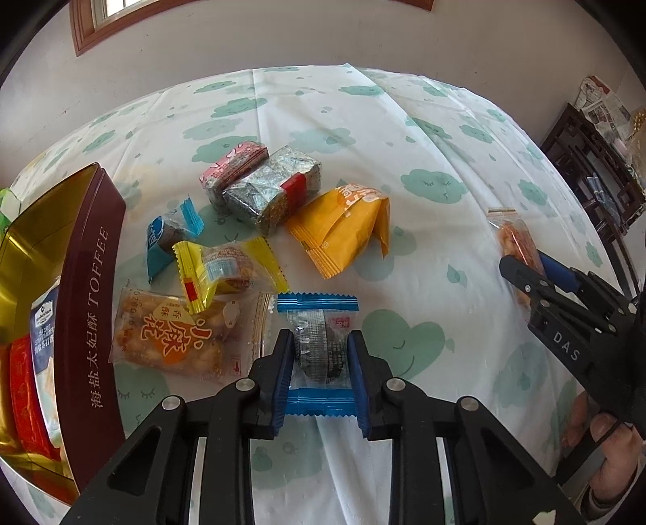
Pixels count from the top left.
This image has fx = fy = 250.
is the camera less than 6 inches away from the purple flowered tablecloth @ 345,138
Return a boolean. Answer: No purple flowered tablecloth in view, so I can't say.
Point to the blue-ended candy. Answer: 319,347
